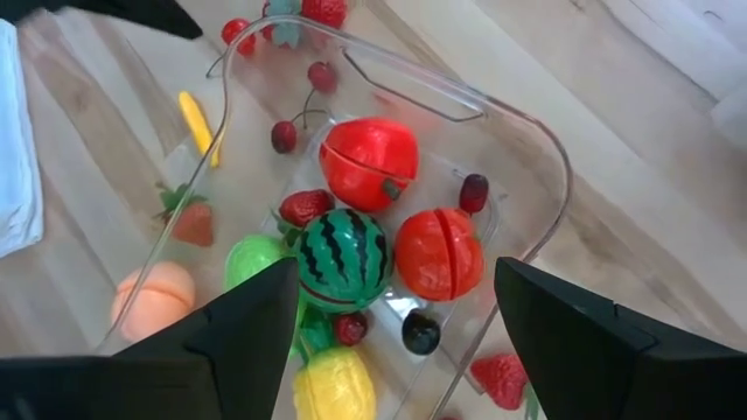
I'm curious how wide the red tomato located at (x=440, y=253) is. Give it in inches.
1.9in
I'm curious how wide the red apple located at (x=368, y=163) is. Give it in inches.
2.3in
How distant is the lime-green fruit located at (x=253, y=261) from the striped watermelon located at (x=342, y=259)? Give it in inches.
2.4in
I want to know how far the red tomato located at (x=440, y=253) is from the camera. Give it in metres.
0.204m
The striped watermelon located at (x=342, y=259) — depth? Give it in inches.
8.2in
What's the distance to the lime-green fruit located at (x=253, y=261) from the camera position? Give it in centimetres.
23.2cm
